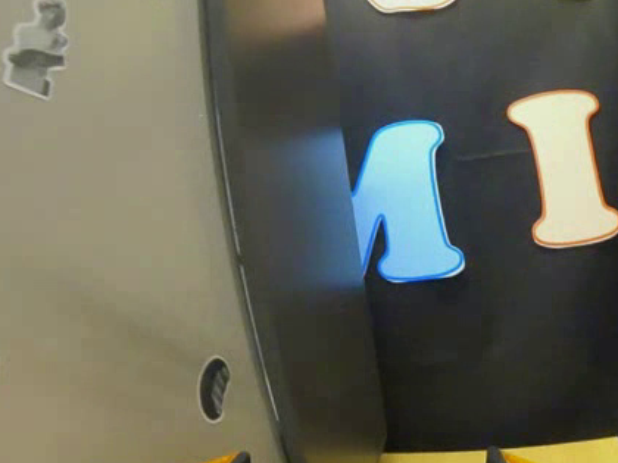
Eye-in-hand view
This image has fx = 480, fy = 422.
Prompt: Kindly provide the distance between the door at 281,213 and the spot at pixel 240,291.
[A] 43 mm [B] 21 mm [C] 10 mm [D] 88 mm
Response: [D] 88 mm

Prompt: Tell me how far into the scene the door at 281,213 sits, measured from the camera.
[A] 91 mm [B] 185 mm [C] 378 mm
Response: [C] 378 mm

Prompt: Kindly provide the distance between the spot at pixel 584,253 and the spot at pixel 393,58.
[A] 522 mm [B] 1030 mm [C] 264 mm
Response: [A] 522 mm

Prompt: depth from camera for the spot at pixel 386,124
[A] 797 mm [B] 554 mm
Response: [A] 797 mm

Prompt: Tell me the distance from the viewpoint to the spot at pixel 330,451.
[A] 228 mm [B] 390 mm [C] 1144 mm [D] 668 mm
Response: [B] 390 mm

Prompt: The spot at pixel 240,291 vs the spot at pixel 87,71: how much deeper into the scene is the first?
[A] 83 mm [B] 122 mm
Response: [B] 122 mm

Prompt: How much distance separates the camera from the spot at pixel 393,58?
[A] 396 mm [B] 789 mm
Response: [B] 789 mm

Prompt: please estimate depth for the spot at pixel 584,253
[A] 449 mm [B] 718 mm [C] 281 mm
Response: [B] 718 mm

